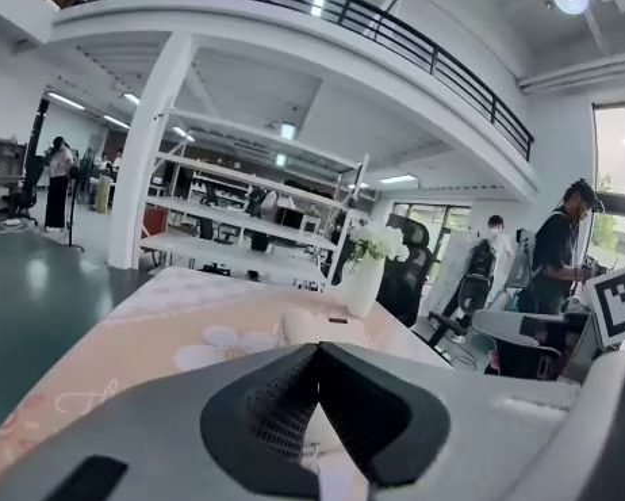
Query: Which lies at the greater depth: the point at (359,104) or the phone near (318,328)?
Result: point at (359,104)
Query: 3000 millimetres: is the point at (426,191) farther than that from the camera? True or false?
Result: True.
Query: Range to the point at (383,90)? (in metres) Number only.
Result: 1.570
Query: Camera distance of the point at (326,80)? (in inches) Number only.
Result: 64.5
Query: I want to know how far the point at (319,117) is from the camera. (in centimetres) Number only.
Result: 278.3
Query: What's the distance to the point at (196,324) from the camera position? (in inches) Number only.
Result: 13.5
